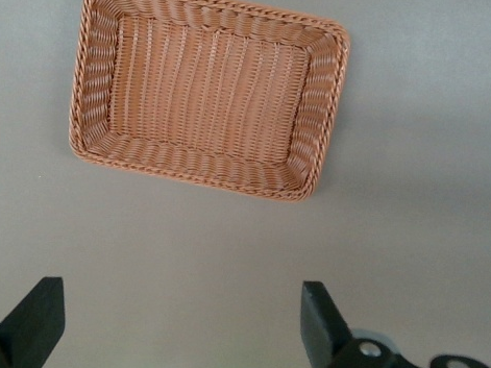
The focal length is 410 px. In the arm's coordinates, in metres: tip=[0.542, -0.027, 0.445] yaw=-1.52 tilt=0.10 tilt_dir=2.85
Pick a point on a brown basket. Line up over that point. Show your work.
Brown basket: pixel (206, 89)
Spot straight below the gripper: (211, 139)
Error right in the image ~ -0.004 m
Error up in the image ~ 0.074 m
Image right, in the arm's axes = (cos(yaw), sin(yaw)) = (cos(-1.52), sin(-1.52)) = (0.051, -0.999)
Image up, in the arm's axes = (-sin(yaw), cos(yaw)) = (0.999, 0.051)
Move = error right * image right + error up * image up = -0.004 * (0.051, -0.999) + 0.074 * (0.999, 0.051) = (0.074, 0.008) m
Goal = tip + move = (0.542, -0.027) + (0.074, 0.008) = (0.616, -0.019) m
Distance to move = sqrt(0.074**2 + 0.008**2) = 0.074 m
Lined up before the move (within 0.02 m)? 0.074 >= 0.02, so no
